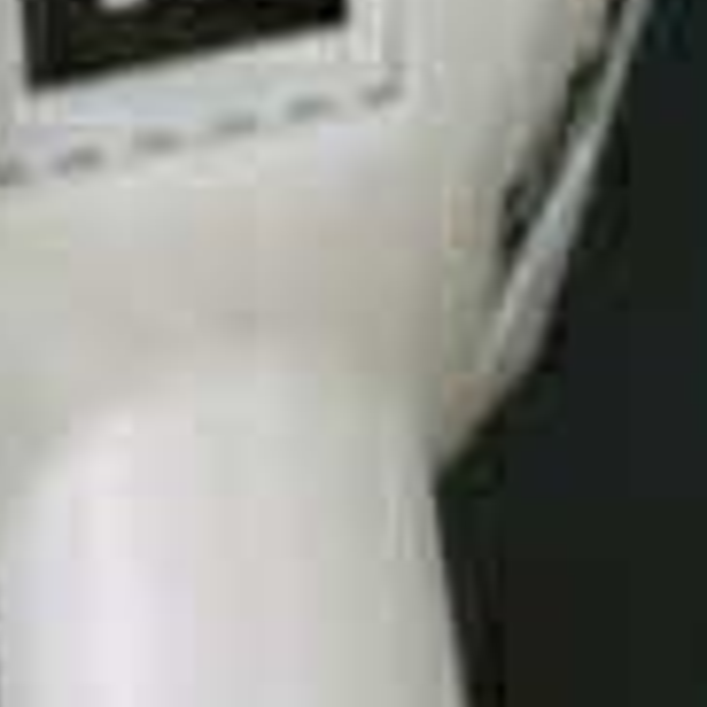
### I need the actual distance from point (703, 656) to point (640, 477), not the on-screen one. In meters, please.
0.018 meters.

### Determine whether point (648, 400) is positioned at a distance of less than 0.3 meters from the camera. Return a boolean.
True

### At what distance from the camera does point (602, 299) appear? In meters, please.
0.202 meters.

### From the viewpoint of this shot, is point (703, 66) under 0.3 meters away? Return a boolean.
True

